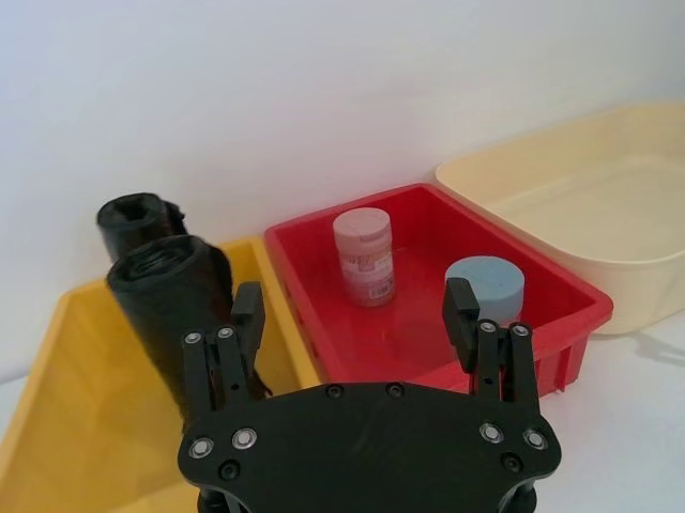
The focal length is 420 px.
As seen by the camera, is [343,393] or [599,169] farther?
[599,169]

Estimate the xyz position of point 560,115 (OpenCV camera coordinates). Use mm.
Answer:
(273, -177, 521)

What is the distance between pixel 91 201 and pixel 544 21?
48.2 centimetres

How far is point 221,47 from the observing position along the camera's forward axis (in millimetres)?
337

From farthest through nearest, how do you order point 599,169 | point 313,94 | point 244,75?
point 599,169 → point 313,94 → point 244,75

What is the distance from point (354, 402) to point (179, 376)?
13.1 cm

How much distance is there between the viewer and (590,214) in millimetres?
507

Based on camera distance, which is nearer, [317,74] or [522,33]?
[317,74]

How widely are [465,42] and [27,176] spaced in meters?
0.413

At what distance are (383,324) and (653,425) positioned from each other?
20.4 centimetres

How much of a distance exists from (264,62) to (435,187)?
0.207 m

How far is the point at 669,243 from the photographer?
0.431m

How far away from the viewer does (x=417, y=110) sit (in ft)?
1.456

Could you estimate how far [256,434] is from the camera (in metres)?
0.106

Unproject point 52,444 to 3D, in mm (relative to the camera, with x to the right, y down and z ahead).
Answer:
(-186, 121, 270)

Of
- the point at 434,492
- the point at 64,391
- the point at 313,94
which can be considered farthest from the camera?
the point at 313,94

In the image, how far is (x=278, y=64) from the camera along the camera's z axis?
1.191ft

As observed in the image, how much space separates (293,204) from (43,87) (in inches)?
8.60

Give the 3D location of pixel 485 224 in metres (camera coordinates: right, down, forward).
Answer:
(0.125, -0.028, 0.365)

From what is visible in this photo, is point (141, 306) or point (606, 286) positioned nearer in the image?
point (141, 306)

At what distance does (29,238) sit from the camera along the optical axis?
0.327 meters

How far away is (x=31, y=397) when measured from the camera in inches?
10.59

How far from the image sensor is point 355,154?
433 millimetres
